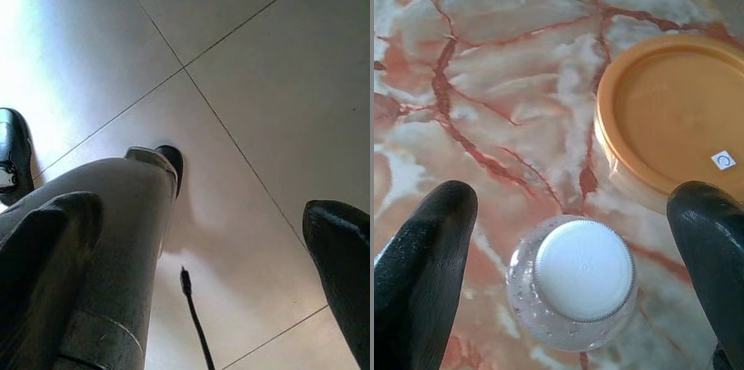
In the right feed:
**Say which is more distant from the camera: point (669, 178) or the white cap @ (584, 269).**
point (669, 178)

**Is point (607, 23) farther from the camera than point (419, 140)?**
yes

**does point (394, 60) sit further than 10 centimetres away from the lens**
yes

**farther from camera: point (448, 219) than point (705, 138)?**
no

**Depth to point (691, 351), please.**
around 18.5 centimetres

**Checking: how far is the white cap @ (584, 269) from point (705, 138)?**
around 12.5 centimetres

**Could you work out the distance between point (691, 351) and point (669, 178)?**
around 10.2 centimetres

